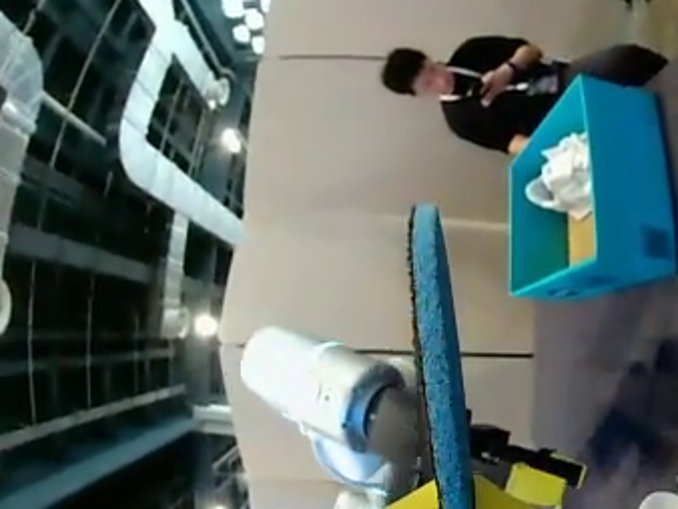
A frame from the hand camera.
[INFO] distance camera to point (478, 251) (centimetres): 194
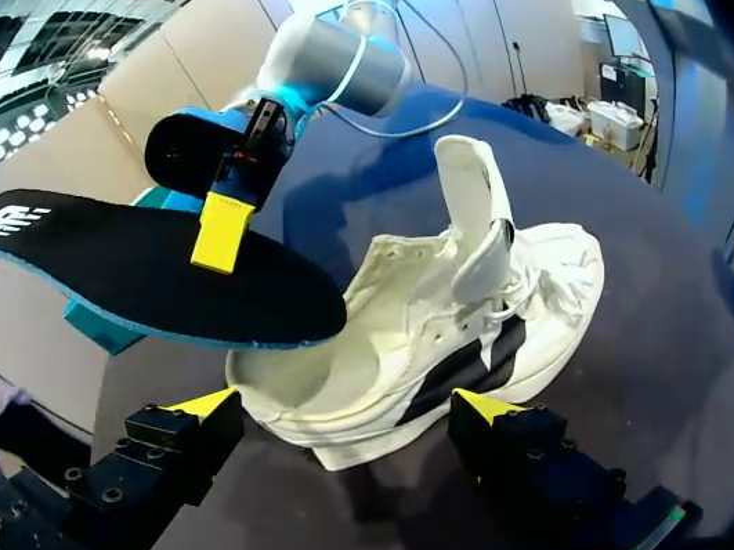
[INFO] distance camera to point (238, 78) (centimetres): 166
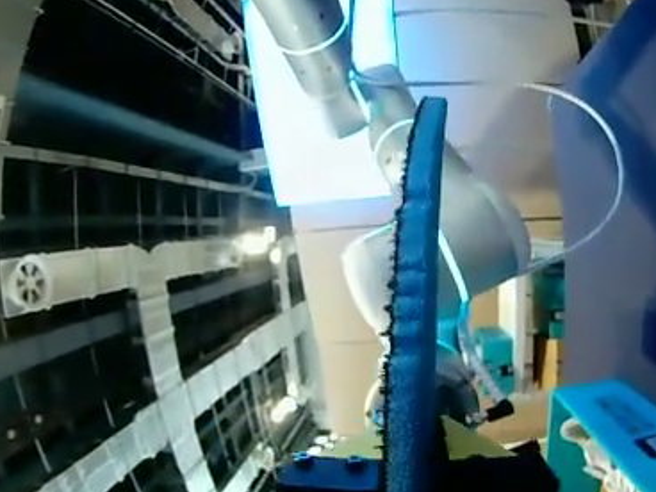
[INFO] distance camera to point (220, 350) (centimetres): 565
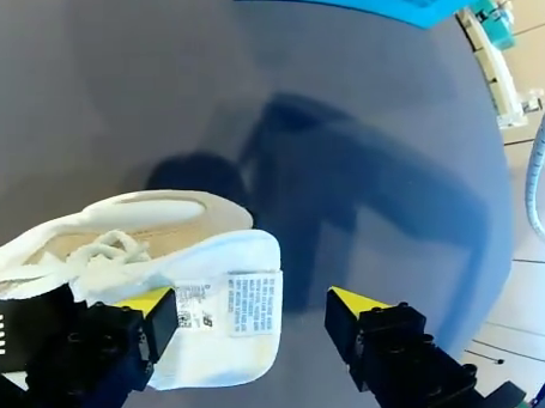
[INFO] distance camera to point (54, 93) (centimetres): 13
